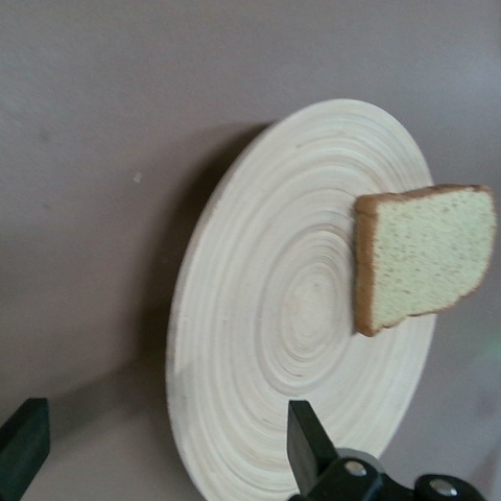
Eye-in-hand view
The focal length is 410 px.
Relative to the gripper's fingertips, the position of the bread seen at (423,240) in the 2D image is higher.
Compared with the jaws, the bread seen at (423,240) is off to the right.
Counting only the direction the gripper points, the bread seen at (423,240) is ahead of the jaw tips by 16.5 cm.
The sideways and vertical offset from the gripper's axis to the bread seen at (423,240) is 19.3 cm right and 6.0 cm up.
